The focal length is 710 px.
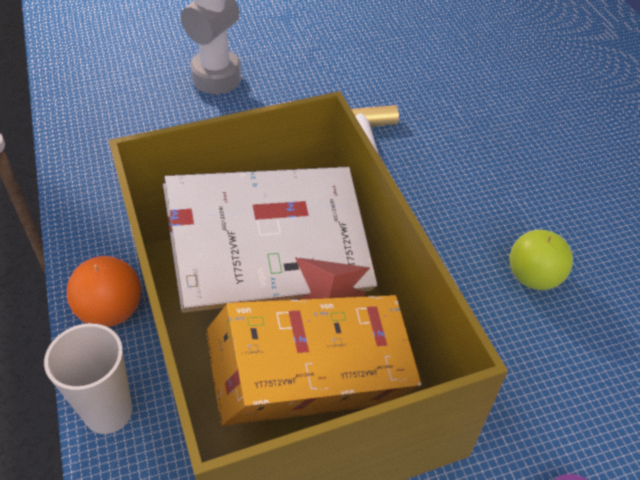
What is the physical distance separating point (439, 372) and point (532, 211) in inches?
12.44

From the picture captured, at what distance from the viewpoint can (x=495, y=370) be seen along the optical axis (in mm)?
579

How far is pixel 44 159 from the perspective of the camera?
3.170 ft

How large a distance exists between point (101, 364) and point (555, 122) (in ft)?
2.350

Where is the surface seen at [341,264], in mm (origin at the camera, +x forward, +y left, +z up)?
(724, -22, -25)

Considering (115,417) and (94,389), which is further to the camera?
(115,417)

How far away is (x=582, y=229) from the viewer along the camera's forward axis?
90.8cm

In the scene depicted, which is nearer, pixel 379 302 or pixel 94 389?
pixel 94 389

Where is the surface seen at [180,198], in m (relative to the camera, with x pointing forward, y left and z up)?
(0.701, 0.137, 0.041)

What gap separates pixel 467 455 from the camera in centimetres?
70.4

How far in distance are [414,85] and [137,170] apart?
0.490 meters

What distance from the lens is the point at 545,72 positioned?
3.669 feet

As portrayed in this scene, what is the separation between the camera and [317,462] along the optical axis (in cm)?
58.2

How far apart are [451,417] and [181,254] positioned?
0.290m

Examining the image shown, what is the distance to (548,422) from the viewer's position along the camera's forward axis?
73.5 centimetres

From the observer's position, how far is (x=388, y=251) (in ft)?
2.511
